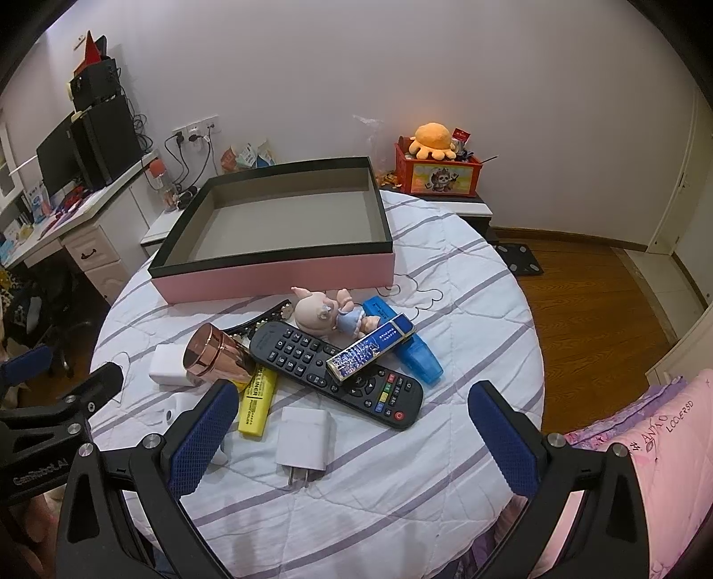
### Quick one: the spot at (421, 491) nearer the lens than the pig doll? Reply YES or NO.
YES

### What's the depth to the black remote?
22.0 centimetres

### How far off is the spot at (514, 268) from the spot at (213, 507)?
155.2 centimetres

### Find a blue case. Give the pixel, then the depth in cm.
(410, 352), 23.0 centimetres

